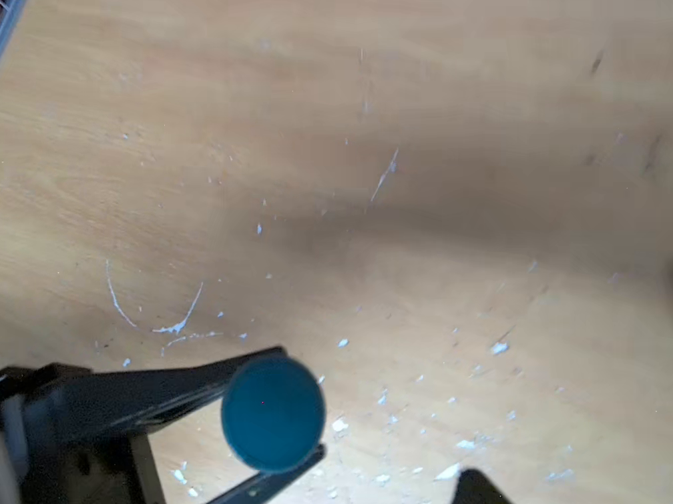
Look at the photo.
the blue lid width: 3.1 centimetres
the blue lid depth (from camera): 13.3 centimetres
